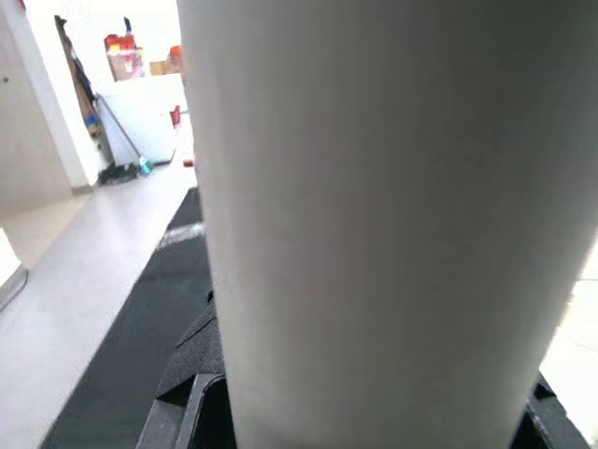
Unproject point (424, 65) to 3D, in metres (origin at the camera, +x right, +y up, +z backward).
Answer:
(0.011, 0.014, -0.035)

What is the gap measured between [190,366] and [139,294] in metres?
0.415

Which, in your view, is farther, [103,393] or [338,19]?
[103,393]

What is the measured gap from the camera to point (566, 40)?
35 mm

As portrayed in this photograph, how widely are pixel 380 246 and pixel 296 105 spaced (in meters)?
0.018

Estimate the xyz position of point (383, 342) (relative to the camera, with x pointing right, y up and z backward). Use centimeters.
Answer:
(1.0, -1.6, -4.8)

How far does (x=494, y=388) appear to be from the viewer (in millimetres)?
54

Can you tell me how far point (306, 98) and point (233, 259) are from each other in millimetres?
24

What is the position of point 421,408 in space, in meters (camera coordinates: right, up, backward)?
(0.017, -0.027, -0.053)

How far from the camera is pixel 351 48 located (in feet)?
0.116

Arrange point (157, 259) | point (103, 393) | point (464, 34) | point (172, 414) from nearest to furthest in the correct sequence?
point (464, 34)
point (172, 414)
point (103, 393)
point (157, 259)

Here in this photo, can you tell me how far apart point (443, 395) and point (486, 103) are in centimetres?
3.9

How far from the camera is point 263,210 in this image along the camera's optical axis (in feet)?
0.147

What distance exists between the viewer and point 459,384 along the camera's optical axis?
0.052 metres

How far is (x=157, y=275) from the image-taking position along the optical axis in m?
0.473

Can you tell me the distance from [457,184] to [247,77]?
25mm

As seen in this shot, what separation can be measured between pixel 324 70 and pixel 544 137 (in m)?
0.023

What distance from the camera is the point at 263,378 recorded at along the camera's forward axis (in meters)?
0.056

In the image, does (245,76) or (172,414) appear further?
(172,414)

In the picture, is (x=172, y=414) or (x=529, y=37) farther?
(x=172, y=414)

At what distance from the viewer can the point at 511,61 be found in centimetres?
3.5

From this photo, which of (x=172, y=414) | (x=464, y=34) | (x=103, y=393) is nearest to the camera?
(x=464, y=34)

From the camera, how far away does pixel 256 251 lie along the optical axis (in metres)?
0.048
